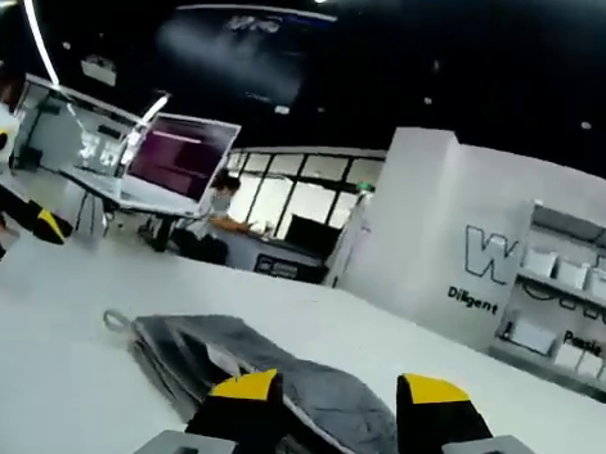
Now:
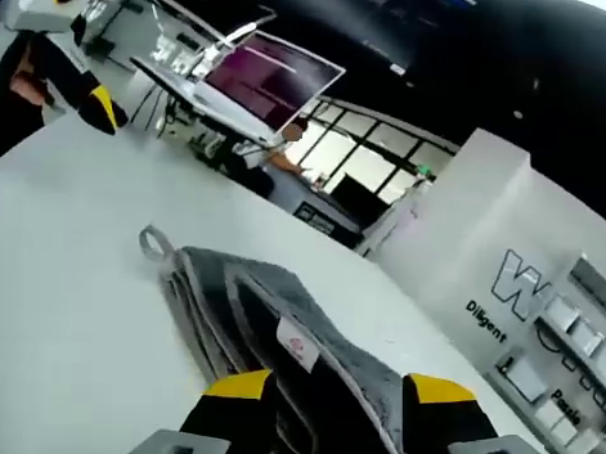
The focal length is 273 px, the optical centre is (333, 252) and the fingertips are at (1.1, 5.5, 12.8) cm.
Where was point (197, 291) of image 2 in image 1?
[154, 348]
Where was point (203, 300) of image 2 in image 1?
[161, 353]
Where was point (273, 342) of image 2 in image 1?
[221, 374]
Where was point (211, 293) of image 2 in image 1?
[164, 347]
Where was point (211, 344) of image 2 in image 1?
[173, 384]
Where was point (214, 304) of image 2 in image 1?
[169, 354]
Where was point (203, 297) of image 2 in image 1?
[160, 351]
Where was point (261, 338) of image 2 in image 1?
[210, 373]
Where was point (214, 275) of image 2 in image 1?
[161, 332]
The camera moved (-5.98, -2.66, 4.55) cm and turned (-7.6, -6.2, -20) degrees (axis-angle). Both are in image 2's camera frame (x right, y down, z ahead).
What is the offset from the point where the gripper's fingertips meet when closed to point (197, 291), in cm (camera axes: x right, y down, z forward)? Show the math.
In image 1: (154, 348)
Lens distortion: large, but it mostly cancels out here
With the camera's turn undone = (154, 348) rotated by (7.6, 6.2, 20) degrees = (183, 249)
Shift in y = 249 − 291 = -42 px
Pixels from centre = 249 − 252 = -3 px
Depth = (focal length × move down − pixels from centre × move ahead) ÷ shift = (273 × (-2.66) − (-3) × 4.55) ÷ (-42) = (-726.18 − (-13.65)) ÷ (-42) = -712.53 ÷ (-42) = 17.0 cm
Right of the camera ≈ -9.4 cm
Down from the camera ≈ 2.7 cm
Offset = (right, down, depth) − fingertips = (-9.4, 2.7, 17.0) − (1.1, 5.5, 12.8) = (-10.5, -2.8, 4.2) cm
Between the fingers? no
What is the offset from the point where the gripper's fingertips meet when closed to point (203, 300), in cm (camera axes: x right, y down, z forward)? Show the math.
In image 1: (161, 353)
Lens distortion: too large to triangulate
Estimated depth ≈ 17.2 cm
Right of the camera ≈ -9.0 cm
Down from the camera ≈ 3.3 cm
Offset = (right, down, depth) − fingertips = (-9.0, 3.3, 17.2) − (1.1, 5.5, 12.8) = (-10.1, -2.2, 4.4) cm
Between the fingers? no
